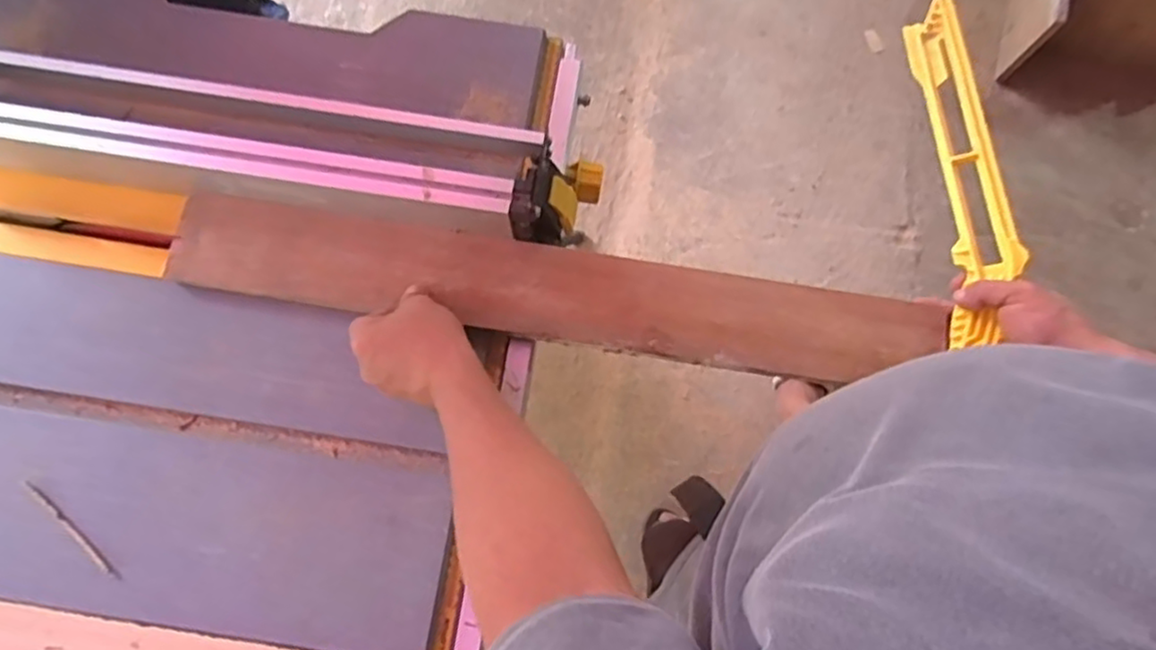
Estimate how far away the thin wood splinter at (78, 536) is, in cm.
56.4
